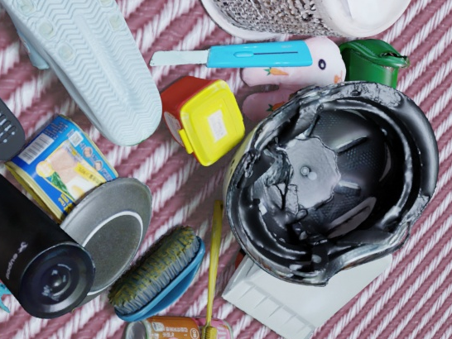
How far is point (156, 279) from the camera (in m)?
0.939
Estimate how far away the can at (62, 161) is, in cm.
84.0
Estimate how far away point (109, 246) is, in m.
0.869
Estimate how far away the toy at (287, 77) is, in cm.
101.2
